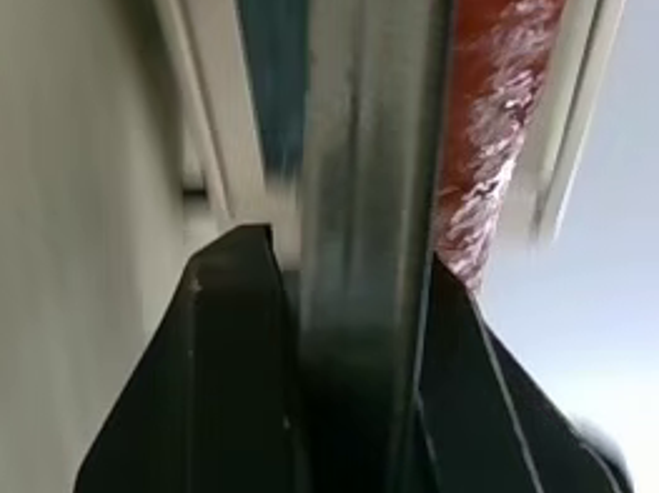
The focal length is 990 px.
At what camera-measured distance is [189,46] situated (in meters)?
0.42

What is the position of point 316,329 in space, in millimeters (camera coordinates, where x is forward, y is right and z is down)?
(65, -1, 5)

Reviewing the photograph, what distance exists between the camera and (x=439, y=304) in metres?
0.07

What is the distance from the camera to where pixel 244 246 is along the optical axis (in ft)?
0.26

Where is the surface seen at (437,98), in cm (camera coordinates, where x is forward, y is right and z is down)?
(5.9, 0.6, -0.9)

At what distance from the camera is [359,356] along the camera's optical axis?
6.4 centimetres

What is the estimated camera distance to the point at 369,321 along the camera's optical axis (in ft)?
0.21

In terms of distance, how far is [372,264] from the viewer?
62 millimetres

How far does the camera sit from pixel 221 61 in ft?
1.41

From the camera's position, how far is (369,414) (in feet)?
0.21

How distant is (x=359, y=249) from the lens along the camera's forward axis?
6.2 cm
